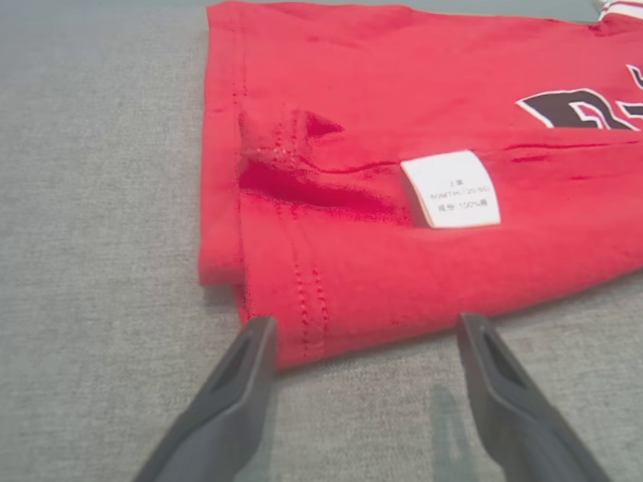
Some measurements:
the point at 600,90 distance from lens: 0.221 m
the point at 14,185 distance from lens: 0.174 m
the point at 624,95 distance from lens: 0.224 m
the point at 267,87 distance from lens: 0.214 m
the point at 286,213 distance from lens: 0.144 m
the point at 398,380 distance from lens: 0.120 m
